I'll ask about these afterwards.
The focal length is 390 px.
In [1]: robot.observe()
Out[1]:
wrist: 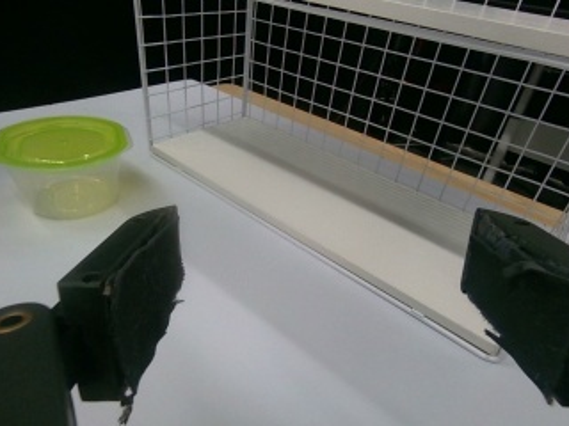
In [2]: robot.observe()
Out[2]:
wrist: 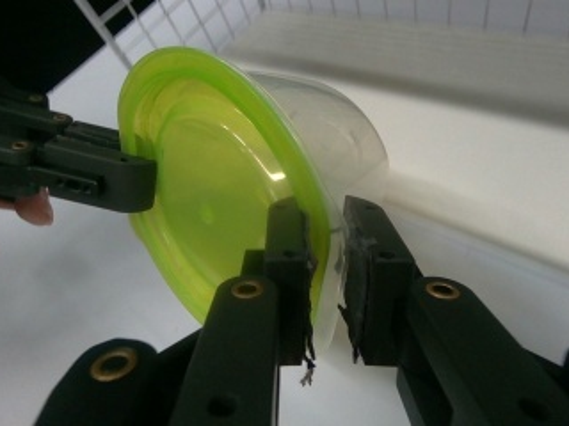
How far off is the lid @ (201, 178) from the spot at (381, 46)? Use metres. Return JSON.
{"value_m": 0.22}
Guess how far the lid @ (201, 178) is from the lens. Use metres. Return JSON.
{"value_m": 0.14}
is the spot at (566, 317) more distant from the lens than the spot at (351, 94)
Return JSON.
{"value": false}
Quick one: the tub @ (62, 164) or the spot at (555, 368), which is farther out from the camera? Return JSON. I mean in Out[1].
{"value": "tub @ (62, 164)"}
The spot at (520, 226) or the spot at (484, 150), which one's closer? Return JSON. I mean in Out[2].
{"value": "spot at (520, 226)"}
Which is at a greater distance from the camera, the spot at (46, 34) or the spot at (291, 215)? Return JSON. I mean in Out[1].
{"value": "spot at (46, 34)"}
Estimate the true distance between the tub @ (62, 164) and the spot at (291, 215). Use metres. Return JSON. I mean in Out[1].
{"value_m": 0.19}
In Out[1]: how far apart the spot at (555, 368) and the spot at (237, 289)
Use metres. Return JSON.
{"value_m": 0.24}
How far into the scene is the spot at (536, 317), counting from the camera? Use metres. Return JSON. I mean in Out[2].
{"value_m": 0.18}
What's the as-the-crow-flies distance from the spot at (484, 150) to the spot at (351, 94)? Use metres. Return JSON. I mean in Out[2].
{"value_m": 0.10}
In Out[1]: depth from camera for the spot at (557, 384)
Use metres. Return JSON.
{"value_m": 0.07}
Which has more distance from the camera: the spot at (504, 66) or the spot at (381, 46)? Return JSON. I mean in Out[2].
{"value": "spot at (381, 46)"}
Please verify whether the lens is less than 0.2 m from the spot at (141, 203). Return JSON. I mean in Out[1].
{"value": false}
